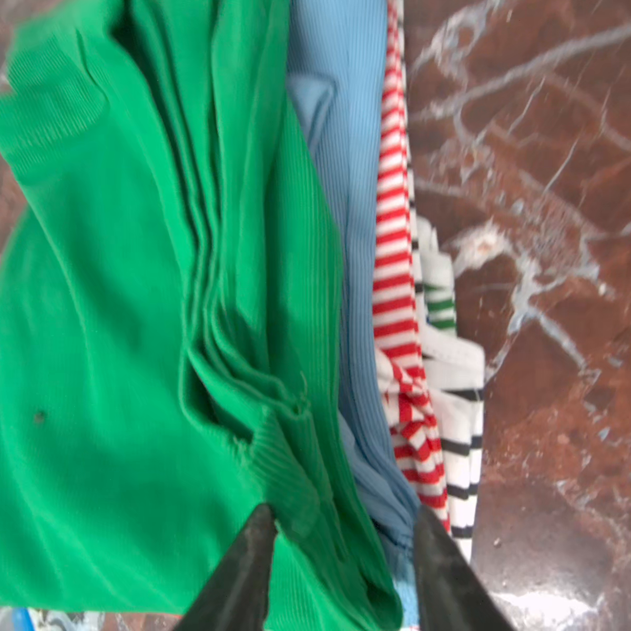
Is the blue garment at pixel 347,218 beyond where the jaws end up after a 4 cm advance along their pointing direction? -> Yes.
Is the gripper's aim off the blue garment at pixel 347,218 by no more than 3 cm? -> No.
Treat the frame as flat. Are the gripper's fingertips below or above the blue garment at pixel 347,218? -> Below.
